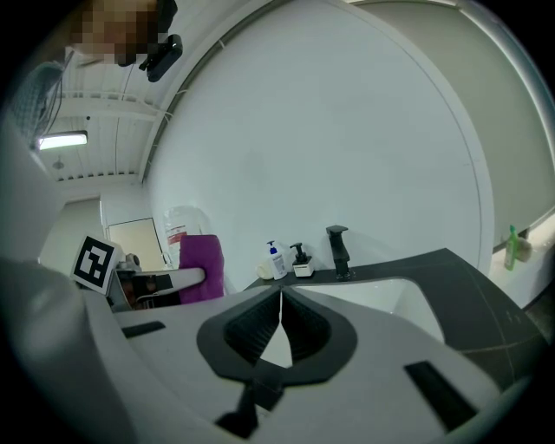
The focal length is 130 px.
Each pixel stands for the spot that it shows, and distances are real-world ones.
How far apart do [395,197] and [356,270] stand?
0.975 ft

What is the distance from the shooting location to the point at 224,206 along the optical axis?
2.514 ft

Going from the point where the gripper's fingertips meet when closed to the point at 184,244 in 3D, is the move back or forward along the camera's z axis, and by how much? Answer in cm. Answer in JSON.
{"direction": "forward", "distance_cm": 7.6}

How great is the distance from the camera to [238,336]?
5.6cm

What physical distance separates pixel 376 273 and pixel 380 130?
49.8 centimetres

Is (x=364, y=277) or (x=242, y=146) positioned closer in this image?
(x=364, y=277)

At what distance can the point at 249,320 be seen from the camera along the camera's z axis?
0.214 feet

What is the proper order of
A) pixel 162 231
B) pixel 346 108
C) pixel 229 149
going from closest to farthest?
pixel 346 108 → pixel 229 149 → pixel 162 231

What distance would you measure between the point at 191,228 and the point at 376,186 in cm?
110.0

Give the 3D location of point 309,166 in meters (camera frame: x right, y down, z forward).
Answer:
(0.120, -0.219, 0.488)

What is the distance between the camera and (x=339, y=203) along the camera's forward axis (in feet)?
1.507

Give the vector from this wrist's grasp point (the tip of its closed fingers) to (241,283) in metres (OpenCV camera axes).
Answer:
(-0.244, 0.359, 0.714)

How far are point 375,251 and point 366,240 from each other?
0.057m

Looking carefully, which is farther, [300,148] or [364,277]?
[300,148]

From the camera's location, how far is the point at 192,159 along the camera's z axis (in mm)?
882

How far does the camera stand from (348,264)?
480 millimetres

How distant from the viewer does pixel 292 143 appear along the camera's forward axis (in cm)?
50.1

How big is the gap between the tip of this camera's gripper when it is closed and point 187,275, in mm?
139

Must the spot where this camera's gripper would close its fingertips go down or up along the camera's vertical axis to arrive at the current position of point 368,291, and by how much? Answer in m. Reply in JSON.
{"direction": "down", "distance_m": 0.182}

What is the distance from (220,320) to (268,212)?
1.878 ft

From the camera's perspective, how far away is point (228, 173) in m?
0.704

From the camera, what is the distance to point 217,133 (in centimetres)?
70.8

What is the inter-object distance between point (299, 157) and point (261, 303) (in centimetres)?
53.7

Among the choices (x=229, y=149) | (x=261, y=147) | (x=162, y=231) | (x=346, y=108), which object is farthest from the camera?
(x=162, y=231)

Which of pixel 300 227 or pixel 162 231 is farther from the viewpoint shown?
pixel 162 231

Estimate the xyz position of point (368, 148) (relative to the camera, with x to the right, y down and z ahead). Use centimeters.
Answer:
(31.2, -25.5, 36.5)

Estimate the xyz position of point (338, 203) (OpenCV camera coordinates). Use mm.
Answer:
(223, -70, 461)
